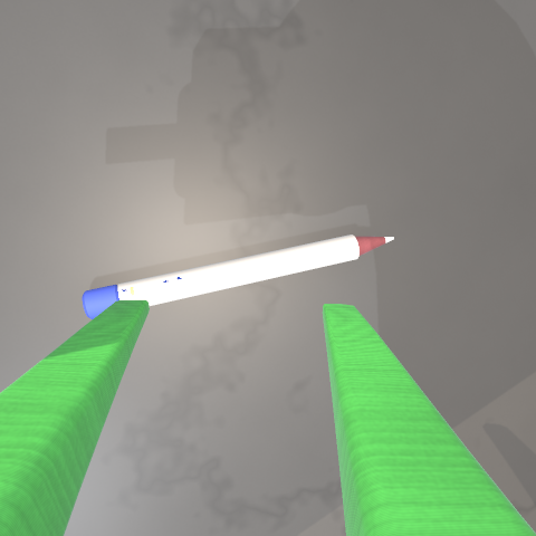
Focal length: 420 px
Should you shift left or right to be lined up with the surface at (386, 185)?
right
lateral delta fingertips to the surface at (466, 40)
right 9 cm
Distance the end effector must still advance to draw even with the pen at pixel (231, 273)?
5 cm
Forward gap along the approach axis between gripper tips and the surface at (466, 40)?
13 cm
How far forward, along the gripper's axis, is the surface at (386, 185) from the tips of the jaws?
9 cm
